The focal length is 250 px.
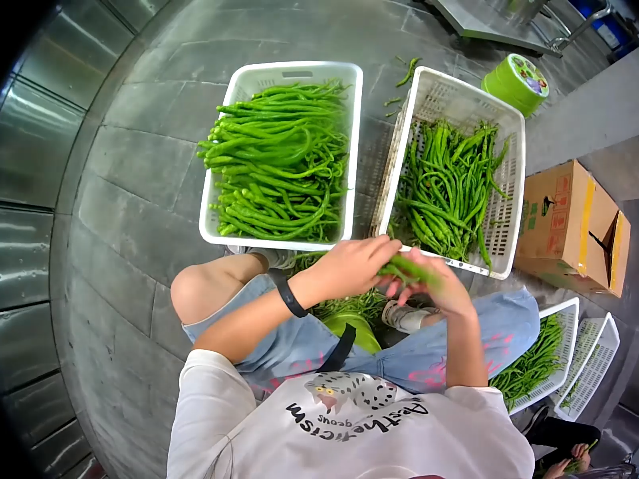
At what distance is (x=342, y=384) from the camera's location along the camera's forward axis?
0.33 m

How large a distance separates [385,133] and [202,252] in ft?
2.70

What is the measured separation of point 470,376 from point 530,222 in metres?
0.57

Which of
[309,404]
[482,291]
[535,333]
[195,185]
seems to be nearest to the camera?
[309,404]

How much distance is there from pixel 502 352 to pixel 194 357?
578 millimetres

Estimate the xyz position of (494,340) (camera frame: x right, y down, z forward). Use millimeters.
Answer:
(366, 215, 387)

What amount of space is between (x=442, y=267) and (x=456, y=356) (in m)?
0.15

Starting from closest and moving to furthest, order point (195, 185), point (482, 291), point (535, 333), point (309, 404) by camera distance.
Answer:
point (309, 404)
point (535, 333)
point (482, 291)
point (195, 185)

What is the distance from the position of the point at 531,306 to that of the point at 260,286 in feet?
2.01

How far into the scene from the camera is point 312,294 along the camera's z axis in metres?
0.33

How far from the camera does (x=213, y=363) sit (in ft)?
0.93

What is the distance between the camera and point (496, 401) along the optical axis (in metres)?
0.24

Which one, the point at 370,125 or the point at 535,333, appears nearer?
the point at 535,333

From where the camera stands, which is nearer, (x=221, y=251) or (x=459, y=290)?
(x=459, y=290)

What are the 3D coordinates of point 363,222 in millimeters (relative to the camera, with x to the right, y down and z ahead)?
(148, -59, 819)

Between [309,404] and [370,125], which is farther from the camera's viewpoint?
[370,125]

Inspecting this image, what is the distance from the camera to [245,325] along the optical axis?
339 mm

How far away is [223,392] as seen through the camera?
25.0 cm

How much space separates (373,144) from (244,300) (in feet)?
2.29

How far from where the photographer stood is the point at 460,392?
0.27 m

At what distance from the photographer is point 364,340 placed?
0.63 m

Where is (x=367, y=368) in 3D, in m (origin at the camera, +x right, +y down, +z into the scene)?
(0.093, 0.262, 0.439)

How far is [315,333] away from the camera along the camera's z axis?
0.49m
